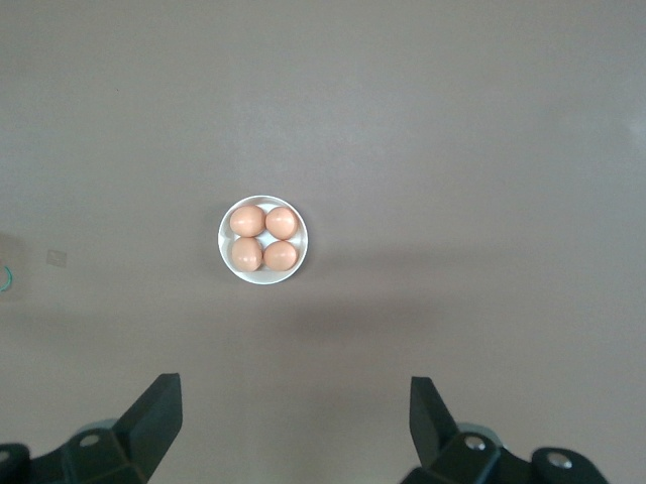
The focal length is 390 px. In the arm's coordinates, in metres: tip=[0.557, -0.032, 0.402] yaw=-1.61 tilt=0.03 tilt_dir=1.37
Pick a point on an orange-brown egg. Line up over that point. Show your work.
Orange-brown egg: pixel (245, 249)
Where the gripper would land: (323, 253)
Error right in the image ≈ -0.103 m
Error up in the image ≈ 0.013 m
Image right, in the arm's axes = (cos(yaw), sin(yaw)) = (cos(-1.61), sin(-1.61)) = (-0.039, -0.999)
Image up, in the arm's axes = (-sin(yaw), cos(yaw)) = (0.999, -0.039)
Move = error right · image right + error up · image up = -0.103 · (-0.039, -0.999) + 0.013 · (0.999, -0.039) = (0.017, 0.102) m
Goal = tip + move = (0.557, -0.032) + (0.017, 0.102) = (0.574, 0.070) m
Length of the move = √(0.017² + 0.102²) = 0.103 m
Already lined up (within 0.02 m)? 0.103 ≥ 0.02, so no
